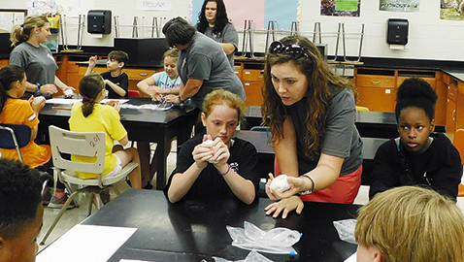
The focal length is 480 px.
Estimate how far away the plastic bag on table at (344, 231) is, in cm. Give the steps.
Endpoints: (350, 218), (350, 243)
Actual size ~ 7.7 cm
Size in pixels = 243 - 218 = 25 px
Depth = focal length * actual size / size in pixels = 480 * 7.7 / 25 = 147.8 cm
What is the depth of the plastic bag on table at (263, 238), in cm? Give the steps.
Endpoints: (226, 228), (298, 241)
Actual size ~ 21.9 cm
Size in pixels = sqrt((298 - 226)**2 + (241 - 228)**2) = 73 px
Depth = focal length * actual size / size in pixels = 480 * 21.9 / 73 = 144.0 cm
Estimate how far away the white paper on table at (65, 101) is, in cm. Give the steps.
Endpoints: (46, 100), (80, 102)
Actual size ~ 29.8 cm
Size in pixels = sqrt((80 - 46)**2 + (102 - 100)**2) = 34 px
Depth = focal length * actual size / size in pixels = 480 * 29.8 / 34 = 420.7 cm
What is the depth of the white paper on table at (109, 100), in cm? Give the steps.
Endpoints: (100, 101), (128, 101)
Actual size ~ 24.6 cm
Size in pixels = 128 - 100 = 28 px
Depth = focal length * actual size / size in pixels = 480 * 24.6 / 28 = 421.7 cm
